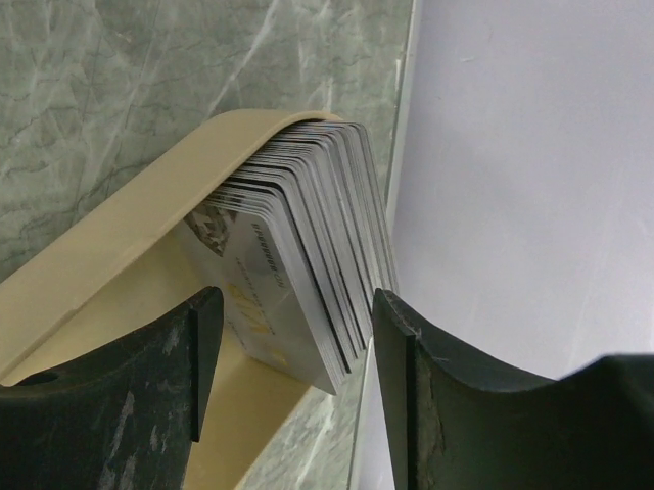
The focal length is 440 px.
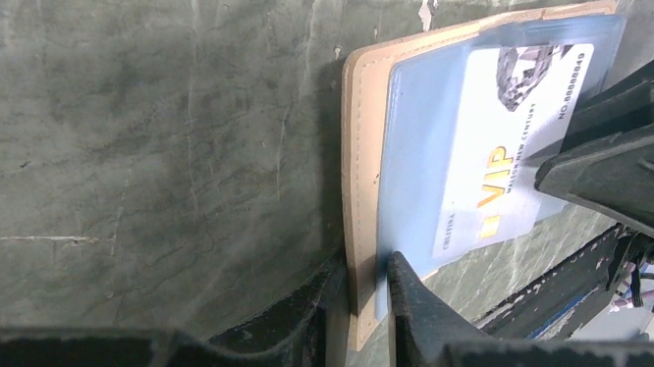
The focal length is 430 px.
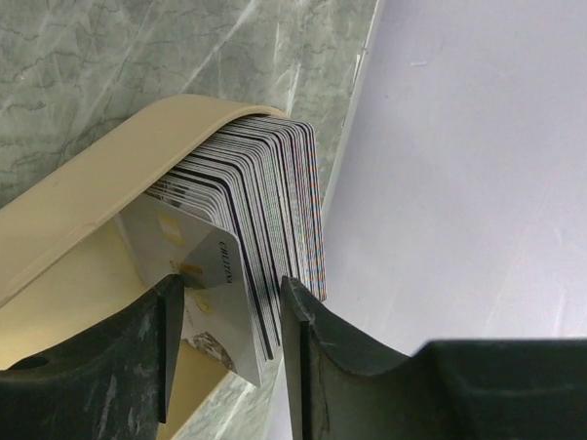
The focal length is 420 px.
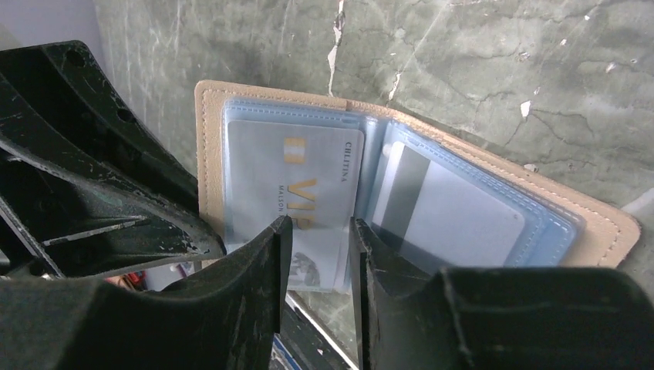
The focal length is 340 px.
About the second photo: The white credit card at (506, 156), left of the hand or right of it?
The answer is right.

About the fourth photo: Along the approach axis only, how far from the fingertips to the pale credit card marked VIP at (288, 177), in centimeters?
That'd be 1.1 cm.

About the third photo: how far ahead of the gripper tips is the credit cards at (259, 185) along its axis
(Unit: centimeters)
Approx. 1.2 cm.

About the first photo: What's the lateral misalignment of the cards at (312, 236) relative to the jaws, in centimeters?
0.5 cm to the right, approximately.

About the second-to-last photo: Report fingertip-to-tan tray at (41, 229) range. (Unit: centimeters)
The gap is 6.6 cm.

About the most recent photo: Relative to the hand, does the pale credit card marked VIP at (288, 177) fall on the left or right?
Confirmed: left.

